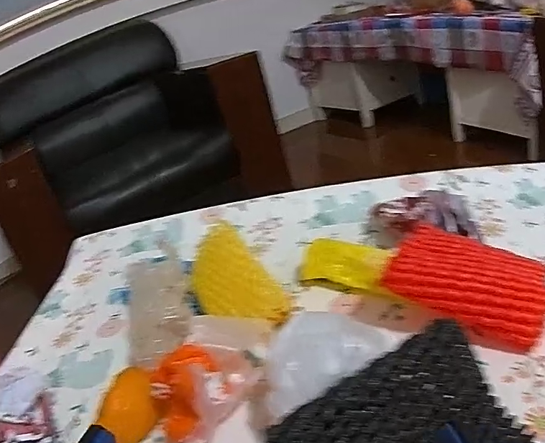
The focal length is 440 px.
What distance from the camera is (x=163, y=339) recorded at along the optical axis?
0.802 feet

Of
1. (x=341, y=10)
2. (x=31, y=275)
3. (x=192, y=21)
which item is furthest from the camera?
(x=341, y=10)

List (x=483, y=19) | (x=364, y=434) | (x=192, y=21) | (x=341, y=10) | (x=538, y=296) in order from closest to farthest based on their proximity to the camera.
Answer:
1. (x=364, y=434)
2. (x=538, y=296)
3. (x=483, y=19)
4. (x=192, y=21)
5. (x=341, y=10)

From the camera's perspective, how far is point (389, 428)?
14.9cm

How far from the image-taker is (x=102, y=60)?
1.58 metres

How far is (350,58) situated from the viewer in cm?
193.7

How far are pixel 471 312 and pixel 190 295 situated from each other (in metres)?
0.17

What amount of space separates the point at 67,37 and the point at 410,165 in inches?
57.65

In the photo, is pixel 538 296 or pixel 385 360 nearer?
pixel 385 360

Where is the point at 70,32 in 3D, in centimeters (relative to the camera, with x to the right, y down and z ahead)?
(-81.9, -82.1, 158.8)

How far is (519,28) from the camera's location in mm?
1203

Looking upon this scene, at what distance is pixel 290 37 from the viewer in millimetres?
2193

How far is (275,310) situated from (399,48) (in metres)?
1.73

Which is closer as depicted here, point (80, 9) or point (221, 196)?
point (221, 196)

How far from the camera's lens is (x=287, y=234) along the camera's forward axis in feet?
1.21

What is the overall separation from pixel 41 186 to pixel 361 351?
1.12 metres

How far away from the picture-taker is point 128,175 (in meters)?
1.24

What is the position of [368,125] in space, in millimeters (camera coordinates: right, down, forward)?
(467, -485, 2131)

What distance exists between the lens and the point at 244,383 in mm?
204

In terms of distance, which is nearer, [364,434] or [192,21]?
[364,434]

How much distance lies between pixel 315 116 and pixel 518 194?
7.090ft

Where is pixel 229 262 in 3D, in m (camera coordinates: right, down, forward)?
(-0.026, 0.024, 0.265)

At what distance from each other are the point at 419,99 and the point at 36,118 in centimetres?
187.4
